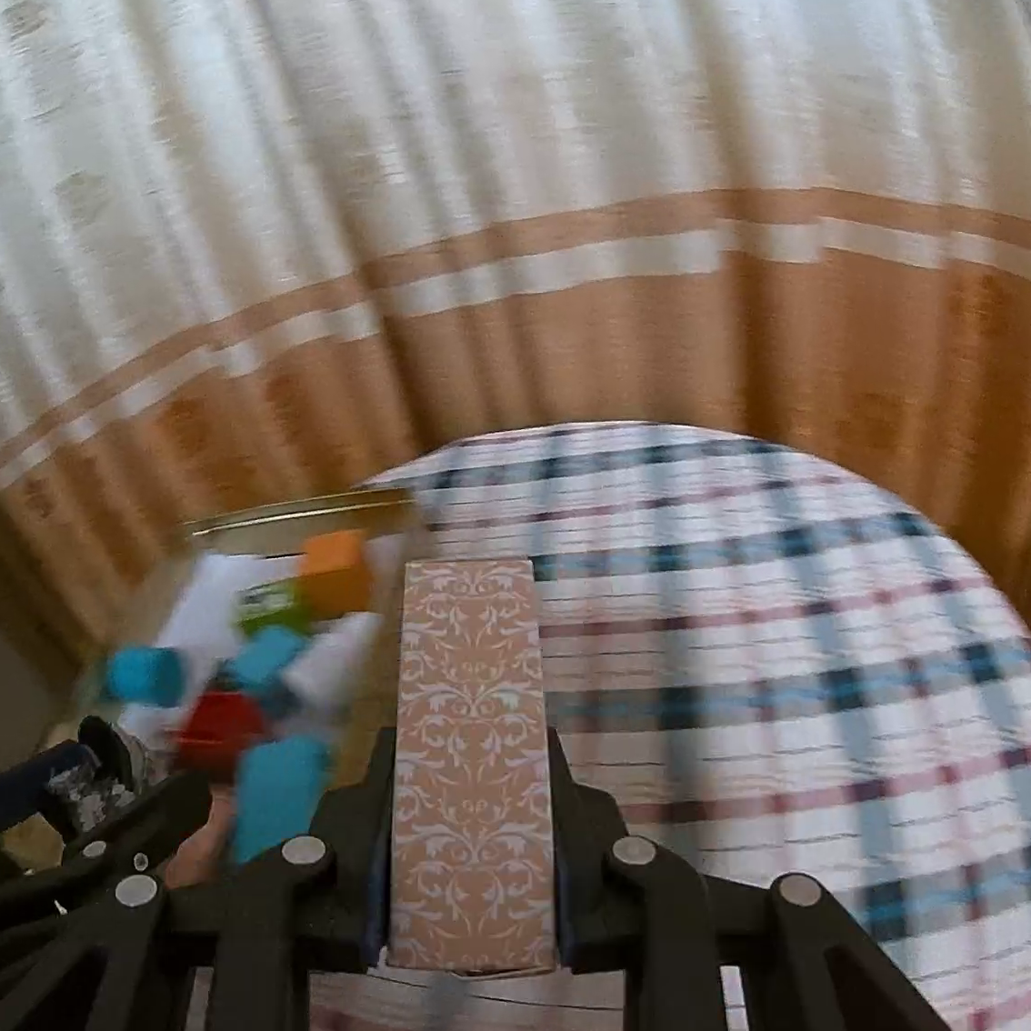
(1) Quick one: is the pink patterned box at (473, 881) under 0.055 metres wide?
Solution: Yes.
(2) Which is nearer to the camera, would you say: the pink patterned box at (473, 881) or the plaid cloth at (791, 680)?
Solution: The pink patterned box.
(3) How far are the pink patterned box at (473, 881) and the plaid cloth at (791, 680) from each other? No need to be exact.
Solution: 0.22 metres.
